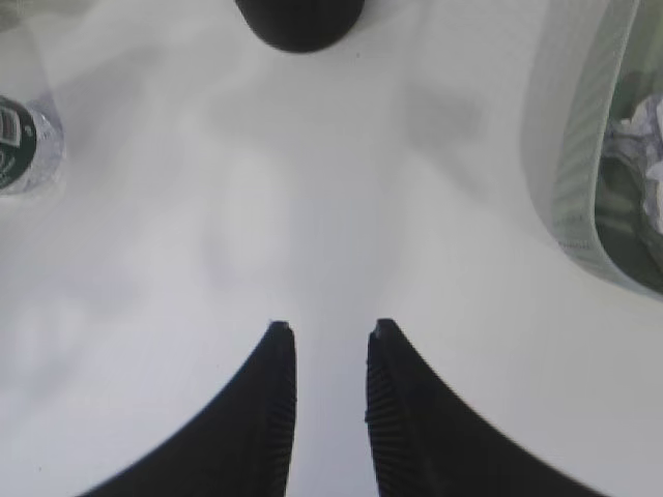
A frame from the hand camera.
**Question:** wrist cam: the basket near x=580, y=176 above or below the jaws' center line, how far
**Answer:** up: 0.1 cm

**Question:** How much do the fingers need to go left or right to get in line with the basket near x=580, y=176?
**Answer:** right: 11.3 cm

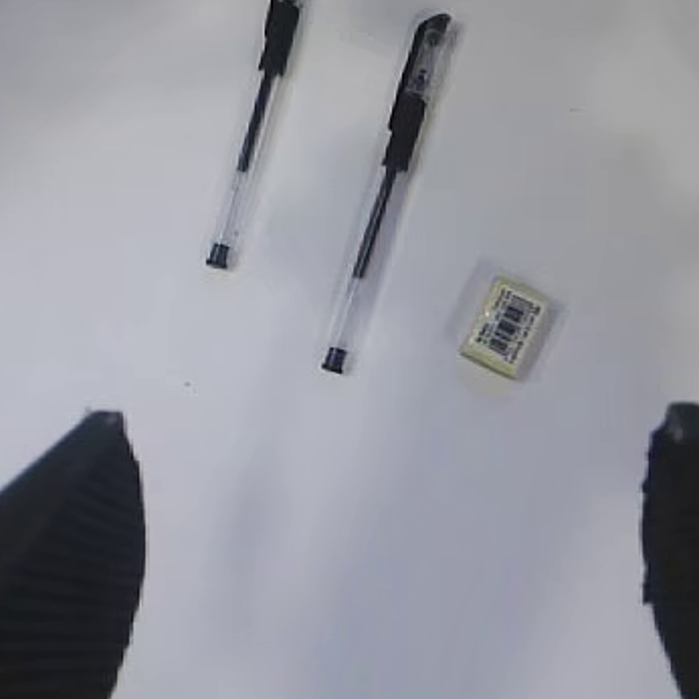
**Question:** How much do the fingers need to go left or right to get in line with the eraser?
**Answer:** right: 4.8 cm

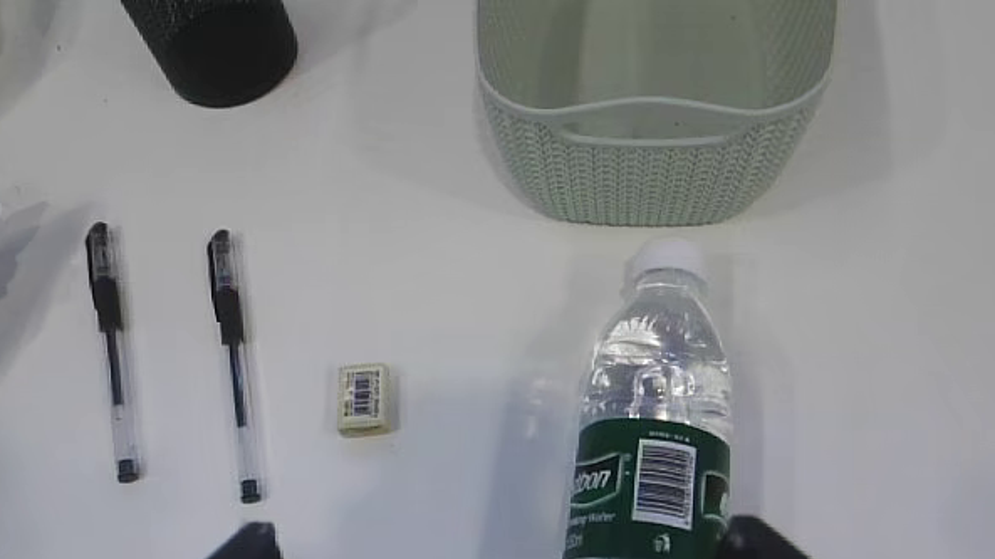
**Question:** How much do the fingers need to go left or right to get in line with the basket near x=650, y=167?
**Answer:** right: 7.2 cm

